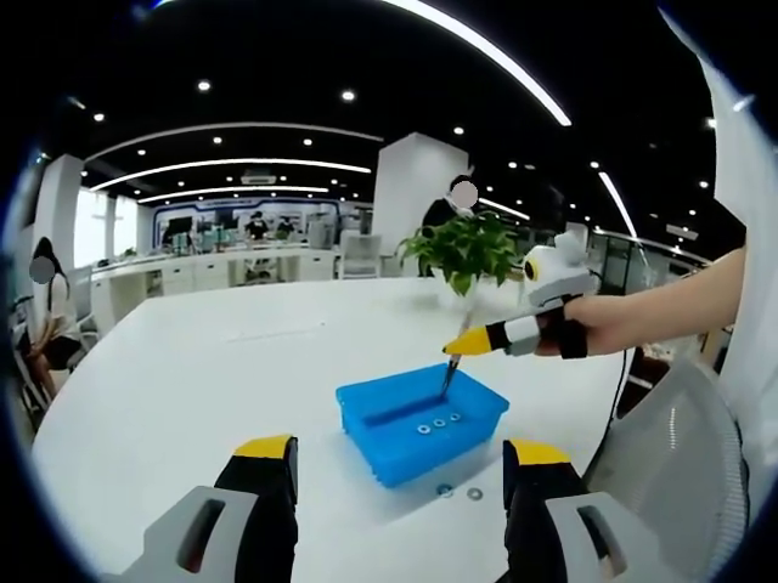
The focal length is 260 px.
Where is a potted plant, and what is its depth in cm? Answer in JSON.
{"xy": [468, 249], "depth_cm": 70.3}
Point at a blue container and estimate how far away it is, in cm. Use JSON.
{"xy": [409, 430], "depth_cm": 28.7}
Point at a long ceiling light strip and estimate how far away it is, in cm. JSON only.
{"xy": [227, 160], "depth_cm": 303.8}
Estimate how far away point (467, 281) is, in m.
0.76
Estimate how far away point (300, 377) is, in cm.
38.1
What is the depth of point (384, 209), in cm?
336.7
